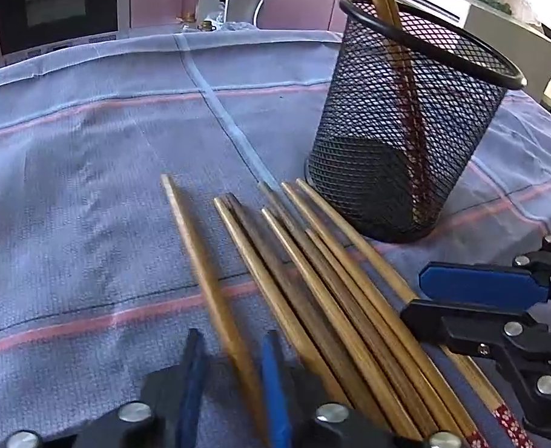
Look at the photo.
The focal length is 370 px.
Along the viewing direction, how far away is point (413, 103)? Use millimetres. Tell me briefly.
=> Point (413, 103) sits about 133 mm away.
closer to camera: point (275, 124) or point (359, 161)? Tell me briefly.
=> Point (359, 161) is in front.
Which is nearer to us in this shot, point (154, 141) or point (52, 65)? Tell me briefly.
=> Going with point (154, 141).
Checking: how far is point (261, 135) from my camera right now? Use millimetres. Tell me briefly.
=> 220 mm.
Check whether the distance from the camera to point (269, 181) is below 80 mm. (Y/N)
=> N
